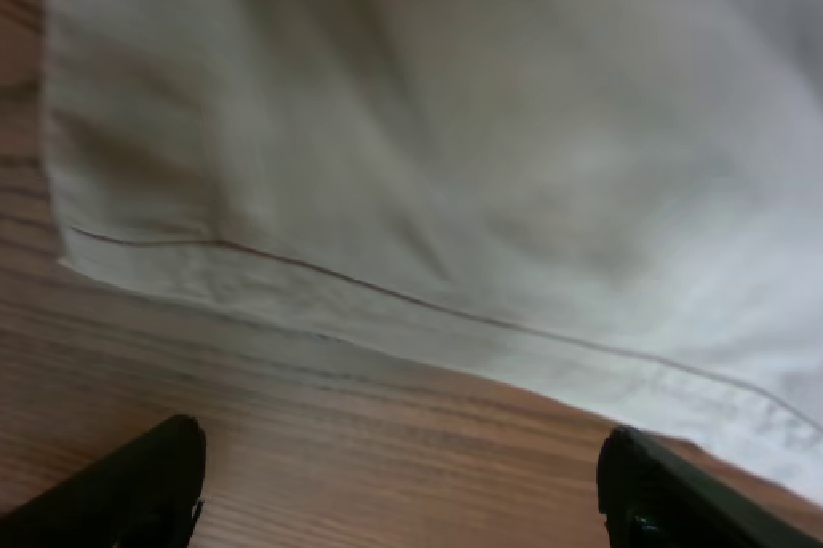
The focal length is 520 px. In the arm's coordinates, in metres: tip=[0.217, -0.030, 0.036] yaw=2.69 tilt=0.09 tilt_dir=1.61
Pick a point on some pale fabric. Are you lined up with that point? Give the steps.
Pale fabric: pixel (544, 179)
Spot straight below the gripper: (395, 298)
Gap right in the picture ≈ 0.034 m
Gap up in the picture ≈ 0.033 m
Picture right, in the arm's axes = (cos(yaw), sin(yaw)) = (cos(2.69), sin(2.69)) = (-0.900, 0.436)
Picture up, in the arm's axes = (-sin(yaw), cos(yaw)) = (-0.436, -0.900)
Move = gap right × picture right + gap up × picture up = 0.034 × (-0.900, 0.436) + 0.033 × (-0.436, -0.900) = (-0.045, -0.015) m
Target = tip + move = (0.217, -0.030) + (-0.045, -0.015) = (0.172, -0.045) m
Length of the move = √((-0.045)² + (-0.015)²) = 0.047 m
Lined up (within 0.02 m)? 0.047 ≥ 0.02, so no
